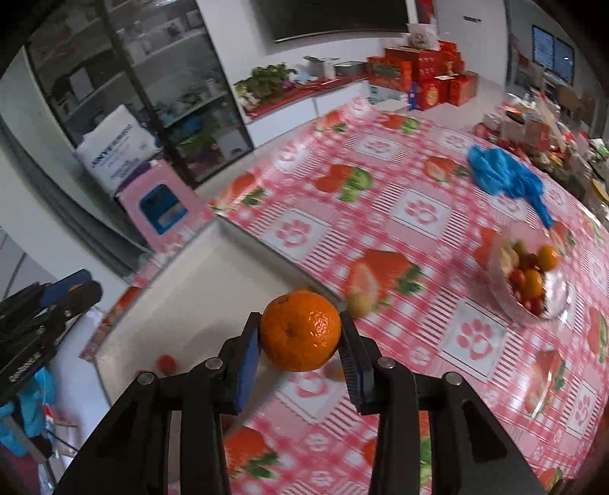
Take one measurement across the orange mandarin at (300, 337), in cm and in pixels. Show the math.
Physical span ≈ 3.8 cm
Edge pixels: (298, 289), (302, 372)
Span in the image = √((302 - 298)² + (372 - 289)²) = 83 px
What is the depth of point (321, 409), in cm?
18.6
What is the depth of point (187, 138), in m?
1.154
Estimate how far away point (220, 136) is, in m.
1.274
